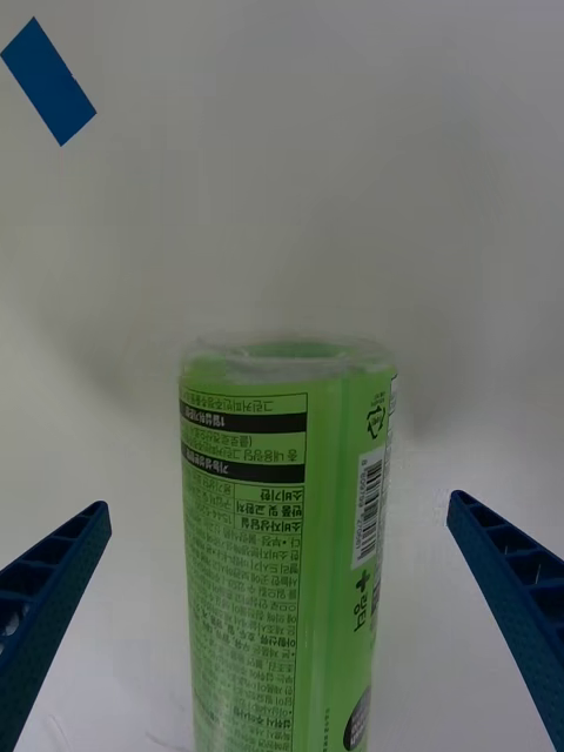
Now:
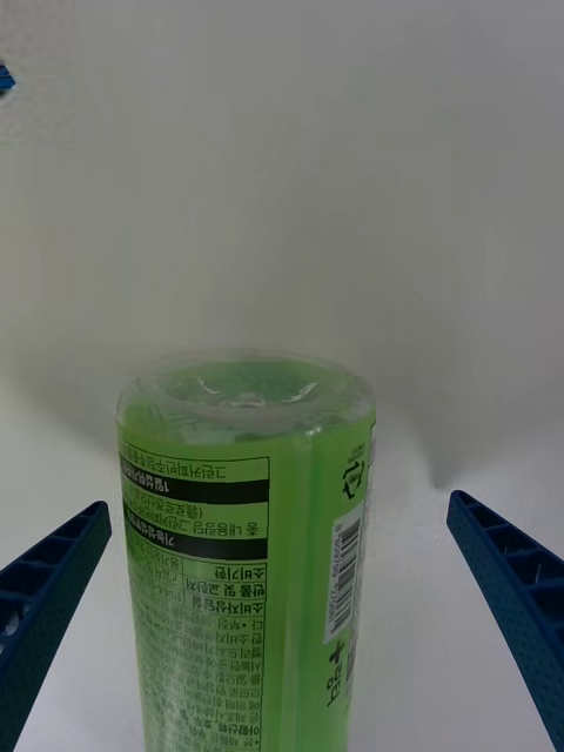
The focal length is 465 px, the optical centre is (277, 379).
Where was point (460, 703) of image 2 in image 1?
[479, 666]
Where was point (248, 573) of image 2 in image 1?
[288, 495]
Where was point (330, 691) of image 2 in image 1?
[357, 617]
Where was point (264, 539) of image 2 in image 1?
[302, 465]
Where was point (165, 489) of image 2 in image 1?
[221, 423]
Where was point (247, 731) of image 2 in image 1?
[285, 643]
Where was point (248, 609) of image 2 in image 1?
[288, 527]
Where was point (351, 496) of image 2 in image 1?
[374, 437]
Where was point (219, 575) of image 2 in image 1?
[264, 496]
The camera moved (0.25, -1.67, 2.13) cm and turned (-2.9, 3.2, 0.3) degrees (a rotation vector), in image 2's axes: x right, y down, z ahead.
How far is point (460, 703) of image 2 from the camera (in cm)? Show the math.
In image 1: (479, 666)
Lens distortion: too large to triangulate
Depth by eye ~ 17.2 cm
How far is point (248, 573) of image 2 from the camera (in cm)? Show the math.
In image 1: (288, 495)
Lens distortion: small
With the camera's turn undone = (288, 495) rotated by (2.9, -3.2, -0.3) degrees = (263, 470)
Shift in y = 470 - 573 = -103 px
Pixels from centre = 470 - 379 = 91 px
Depth = (focal length * move down - pixels from centre * move ahead) / shift = (465 * (-1.67) - 91 * 2.13) / (-103) = (-776.55 - 193.83) / (-103) = -970.38 / (-103) = 9.4 cm
